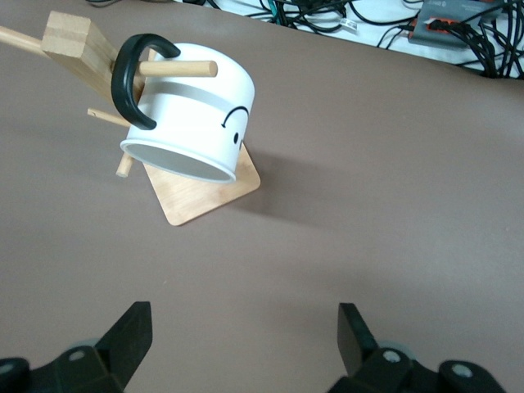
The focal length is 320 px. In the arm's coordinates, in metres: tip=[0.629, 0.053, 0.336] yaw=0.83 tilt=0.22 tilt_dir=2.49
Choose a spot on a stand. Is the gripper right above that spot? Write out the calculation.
Stand: pixel (200, 196)
Spot straight below the gripper: (263, 268)
Error right in the image ≈ -0.100 m
Error up in the image ≈ 0.114 m
Image right, in the arm's axes = (cos(yaw), sin(yaw)) = (cos(0.83), sin(0.83)) = (0.675, 0.738)
Image up, in the arm's axes = (-sin(yaw), cos(yaw)) = (-0.738, 0.675)
Move = error right · image right + error up · image up = -0.100 · (0.675, 0.738) + 0.114 · (-0.738, 0.675) = (-0.152, 0.003) m
New position = tip + move = (0.629, 0.053) + (-0.152, 0.003) = (0.477, 0.056) m
Length of the move = √((-0.152)² + 0.003²) = 0.152 m
Lined up (within 0.02 m)? 0.152 ≥ 0.02, so no
